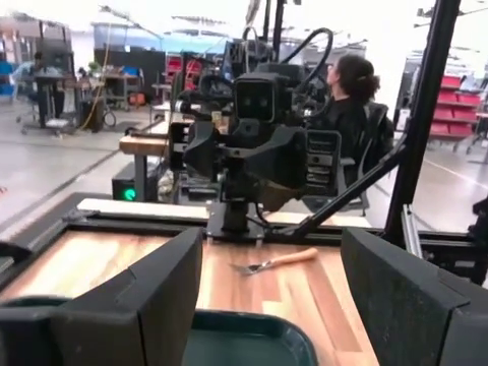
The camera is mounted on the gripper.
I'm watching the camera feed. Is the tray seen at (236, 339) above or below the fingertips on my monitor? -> below
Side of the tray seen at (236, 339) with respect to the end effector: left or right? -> left
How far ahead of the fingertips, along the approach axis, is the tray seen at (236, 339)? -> 25.8 cm
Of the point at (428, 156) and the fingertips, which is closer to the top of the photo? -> the point at (428, 156)
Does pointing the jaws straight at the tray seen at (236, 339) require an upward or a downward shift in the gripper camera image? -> down
